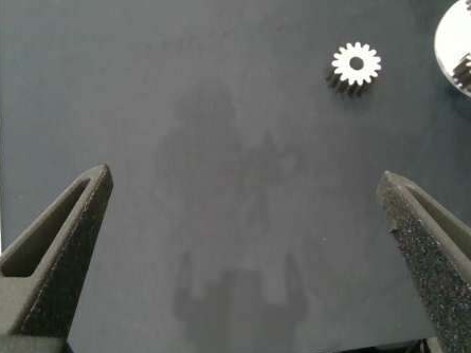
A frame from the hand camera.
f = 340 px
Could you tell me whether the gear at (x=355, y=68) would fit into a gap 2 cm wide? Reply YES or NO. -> NO
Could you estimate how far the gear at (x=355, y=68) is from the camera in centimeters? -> approx. 37.7 cm
